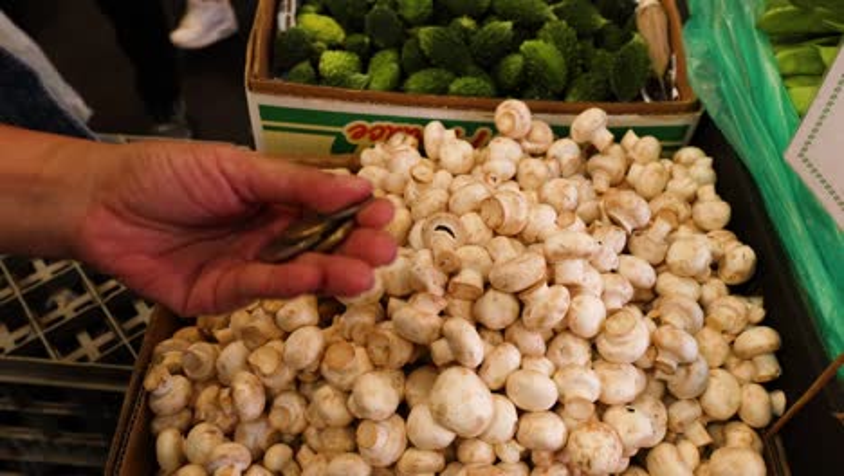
Looking at this photo, what's the depth of the mushroom cap at (462, 402)? Answer: 66.3cm
Compare the depth of the spot at (585, 112) and the spot at (208, 155). Which is farther? Answer: the spot at (585, 112)
What's the depth of the spot at (305, 399) in this frame? Answer: 73.7cm
Depth reading at the spot at (816, 410)? Answer: 68.6cm
dist the mushroom cap at (462, 402) to the spot at (305, 399)? Answer: 12.2cm
